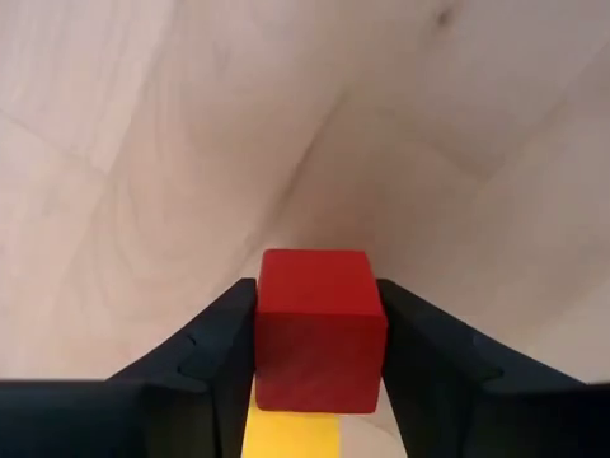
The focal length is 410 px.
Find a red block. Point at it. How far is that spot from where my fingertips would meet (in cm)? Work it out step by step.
Where the fingertips would meet: at (314, 305), depth ~ 11.0 cm
Red block: at (319, 331), depth ~ 8.5 cm
Forward = object depth - fingertip depth = 8.5 - 11.0 = -2.5 cm
Right of the fingertips ~ -0.1 cm
Down from the fingertips ~ 0.1 cm
Distance = sqrt(forward**2 + right**2 + down**2) = sqrt((-2.5)**2 + (-0.1)**2 + 0.1**2) = 2.5 cm
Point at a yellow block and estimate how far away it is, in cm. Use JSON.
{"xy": [289, 434], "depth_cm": 10.3}
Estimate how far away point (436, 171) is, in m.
0.113
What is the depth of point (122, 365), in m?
0.161
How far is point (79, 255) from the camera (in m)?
0.142
